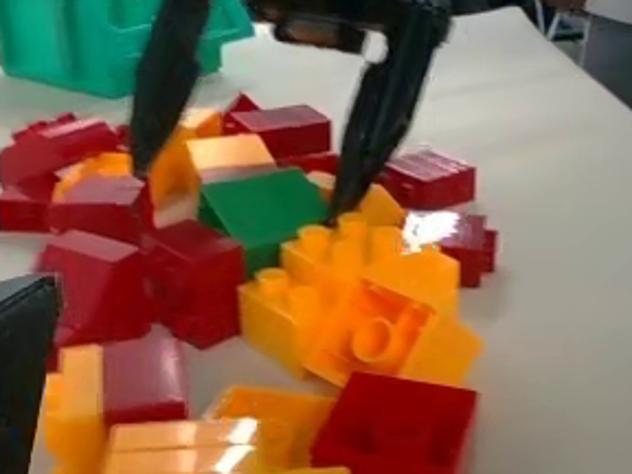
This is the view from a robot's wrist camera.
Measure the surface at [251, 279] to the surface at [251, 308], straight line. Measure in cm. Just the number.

1.5

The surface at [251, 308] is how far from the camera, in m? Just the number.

0.273

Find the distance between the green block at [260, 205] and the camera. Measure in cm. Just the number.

30.6

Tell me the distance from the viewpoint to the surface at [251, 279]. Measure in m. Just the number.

0.286

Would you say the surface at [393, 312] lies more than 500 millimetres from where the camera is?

No.

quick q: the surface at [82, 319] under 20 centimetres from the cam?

No.

